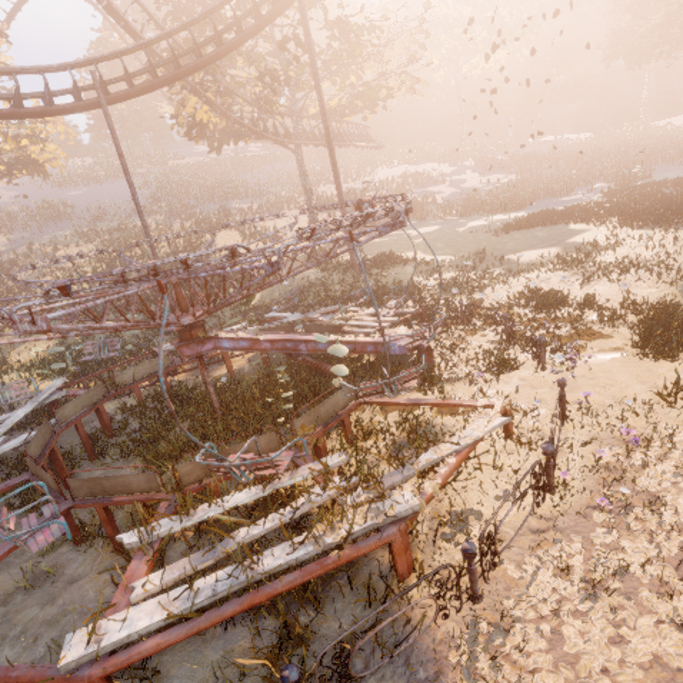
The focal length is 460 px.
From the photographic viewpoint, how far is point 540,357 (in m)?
9.32

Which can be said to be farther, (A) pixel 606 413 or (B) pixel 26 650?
(A) pixel 606 413

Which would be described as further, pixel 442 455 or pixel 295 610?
pixel 442 455

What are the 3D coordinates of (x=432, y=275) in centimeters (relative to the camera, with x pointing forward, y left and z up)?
(1846, -379, 273)

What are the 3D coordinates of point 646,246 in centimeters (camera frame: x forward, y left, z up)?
(1433, -1020, 317)

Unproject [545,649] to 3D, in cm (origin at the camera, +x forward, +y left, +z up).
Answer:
(418, -193, -290)

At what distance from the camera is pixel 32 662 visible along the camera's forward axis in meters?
5.76

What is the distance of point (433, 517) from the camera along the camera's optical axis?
5953 millimetres

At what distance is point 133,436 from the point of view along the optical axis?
441 inches

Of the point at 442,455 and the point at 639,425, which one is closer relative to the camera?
the point at 442,455

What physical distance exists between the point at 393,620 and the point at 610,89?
297ft

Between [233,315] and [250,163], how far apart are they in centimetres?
5280

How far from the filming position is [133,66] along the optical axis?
6250 cm

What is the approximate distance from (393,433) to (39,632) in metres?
5.43

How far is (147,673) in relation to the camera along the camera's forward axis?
16.7 feet

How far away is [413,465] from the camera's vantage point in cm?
612

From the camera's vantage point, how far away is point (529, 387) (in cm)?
881

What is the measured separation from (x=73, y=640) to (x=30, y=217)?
5042 centimetres

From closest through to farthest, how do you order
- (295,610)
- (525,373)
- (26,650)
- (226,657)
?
(226,657) < (295,610) < (26,650) < (525,373)

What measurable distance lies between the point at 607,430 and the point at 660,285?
310 inches

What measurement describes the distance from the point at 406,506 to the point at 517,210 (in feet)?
96.8

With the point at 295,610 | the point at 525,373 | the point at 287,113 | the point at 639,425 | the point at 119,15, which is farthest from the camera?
the point at 287,113

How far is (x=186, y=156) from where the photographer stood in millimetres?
79813
